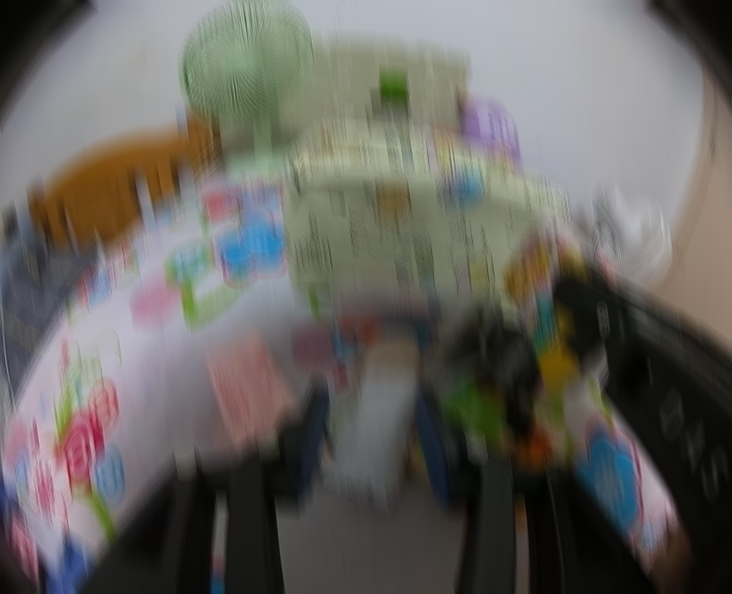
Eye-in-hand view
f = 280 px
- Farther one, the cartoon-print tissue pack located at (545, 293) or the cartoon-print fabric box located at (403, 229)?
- the cartoon-print fabric box
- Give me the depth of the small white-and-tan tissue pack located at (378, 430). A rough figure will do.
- 12 cm
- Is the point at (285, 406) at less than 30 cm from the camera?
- yes
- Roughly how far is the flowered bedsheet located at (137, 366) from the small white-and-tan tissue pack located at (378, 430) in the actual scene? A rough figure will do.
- 17 cm
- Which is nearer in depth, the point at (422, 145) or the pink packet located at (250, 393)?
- the pink packet located at (250, 393)
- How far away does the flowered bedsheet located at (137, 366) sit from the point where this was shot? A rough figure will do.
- 14 cm
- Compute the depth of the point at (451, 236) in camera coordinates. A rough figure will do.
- 17 cm
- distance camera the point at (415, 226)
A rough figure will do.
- 16 cm
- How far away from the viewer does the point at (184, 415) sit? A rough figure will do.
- 13 cm
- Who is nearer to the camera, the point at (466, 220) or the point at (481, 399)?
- the point at (481, 399)
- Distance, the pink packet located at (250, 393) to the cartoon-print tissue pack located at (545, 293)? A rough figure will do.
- 15 cm
